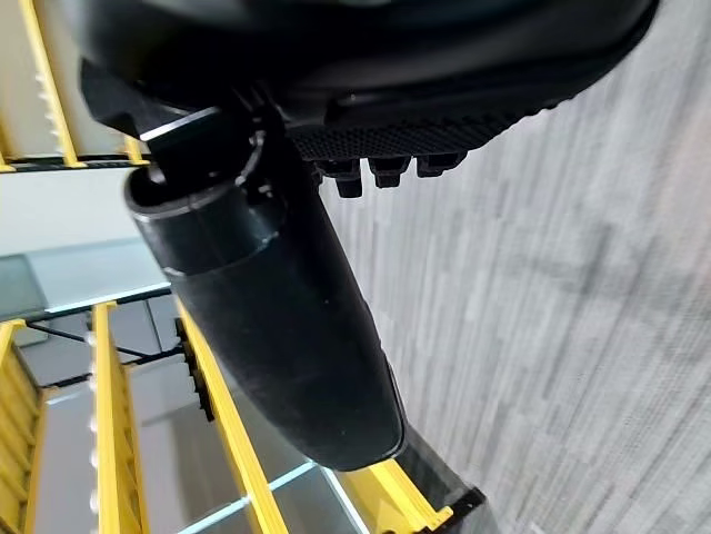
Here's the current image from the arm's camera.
Find out if the point at column 590, row 249 is farther than 40 inches from the camera
no
Looking at this photo, is the point at column 469, row 306 farther from the camera than the point at column 571, row 346?
yes
How far away does the point at column 254, row 253 sit from the point where this was shot?
It's roughly 2.6 inches from the lens.
How far off is the point at column 629, row 397 from the point at column 590, row 249?
My estimate is 10.8 inches.
The point at column 508, row 364 vs the point at column 534, row 197, which is nearer the lens?
The point at column 534, row 197 is nearer the lens.
Depth reading at the point at column 629, row 397?
23.8 inches from the camera.
Distance, the point at column 534, row 197 to the point at column 571, row 346?
About 12.0 inches apart.
